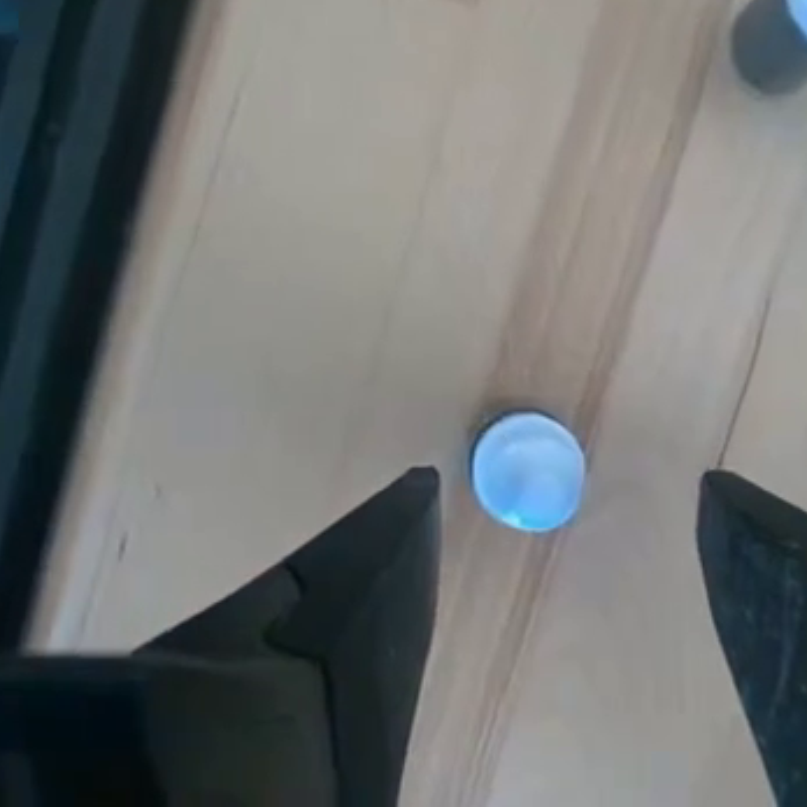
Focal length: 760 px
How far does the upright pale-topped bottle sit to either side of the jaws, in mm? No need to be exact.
left by 7 mm
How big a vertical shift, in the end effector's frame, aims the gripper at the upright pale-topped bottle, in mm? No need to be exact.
up by 10 mm
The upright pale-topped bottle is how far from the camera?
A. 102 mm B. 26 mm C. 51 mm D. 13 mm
A
